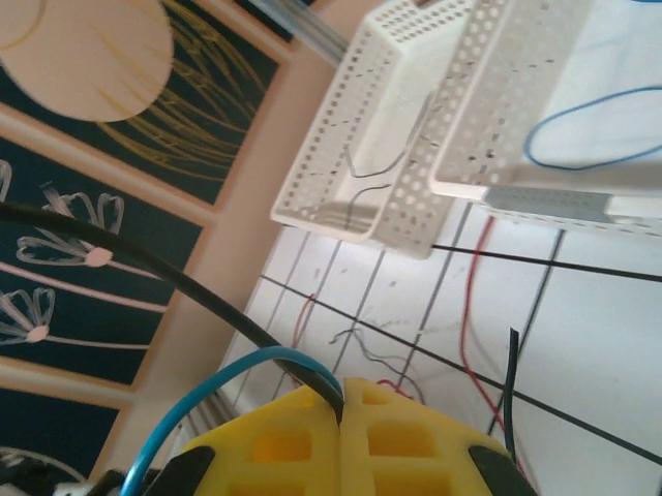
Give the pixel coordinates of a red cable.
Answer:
(467,310)

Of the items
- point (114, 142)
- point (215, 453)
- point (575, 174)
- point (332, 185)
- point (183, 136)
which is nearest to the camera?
point (215, 453)

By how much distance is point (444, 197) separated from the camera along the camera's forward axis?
16.10 inches

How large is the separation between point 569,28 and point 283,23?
1.860ft

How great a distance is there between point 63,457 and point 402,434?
814mm

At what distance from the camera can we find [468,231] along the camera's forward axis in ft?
1.263

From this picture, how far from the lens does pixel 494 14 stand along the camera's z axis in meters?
0.392

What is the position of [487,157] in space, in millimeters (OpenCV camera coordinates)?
(134, -81, 349)

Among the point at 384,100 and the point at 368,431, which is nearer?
the point at 368,431

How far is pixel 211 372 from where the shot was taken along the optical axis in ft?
2.556

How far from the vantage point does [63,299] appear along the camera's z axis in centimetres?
64.9

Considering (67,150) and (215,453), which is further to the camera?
(67,150)

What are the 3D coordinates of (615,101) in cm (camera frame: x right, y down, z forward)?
(22.1, -11.7, 31.3)

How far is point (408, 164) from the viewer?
0.371 meters

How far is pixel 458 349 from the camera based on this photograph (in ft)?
1.124

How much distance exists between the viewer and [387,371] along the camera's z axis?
0.398 meters

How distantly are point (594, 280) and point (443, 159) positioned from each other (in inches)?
5.50

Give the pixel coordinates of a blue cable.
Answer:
[264, 353]

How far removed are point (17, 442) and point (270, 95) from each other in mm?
727
